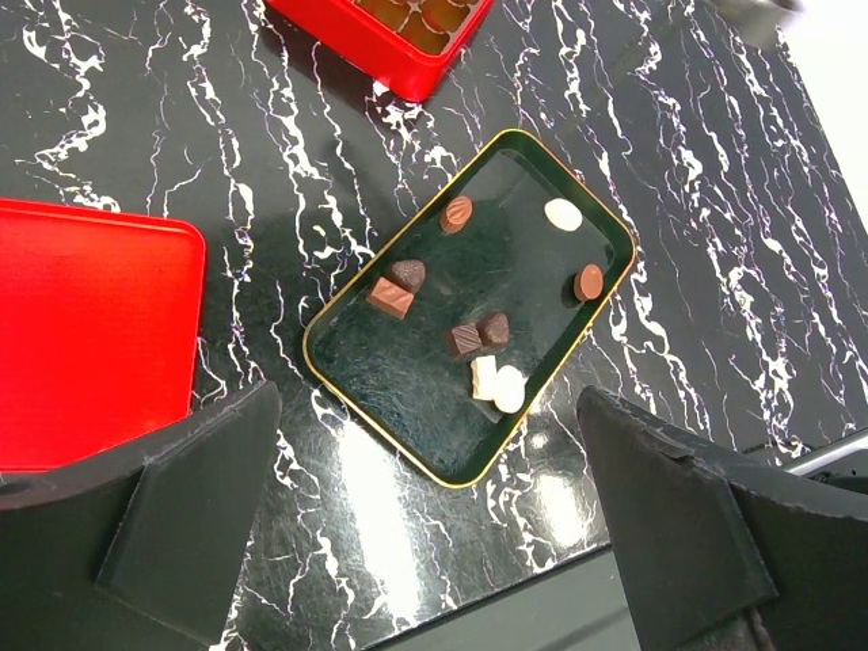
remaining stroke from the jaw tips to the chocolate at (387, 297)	220 mm
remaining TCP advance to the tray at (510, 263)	288 mm
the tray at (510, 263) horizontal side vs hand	Right
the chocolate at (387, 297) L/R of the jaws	Left
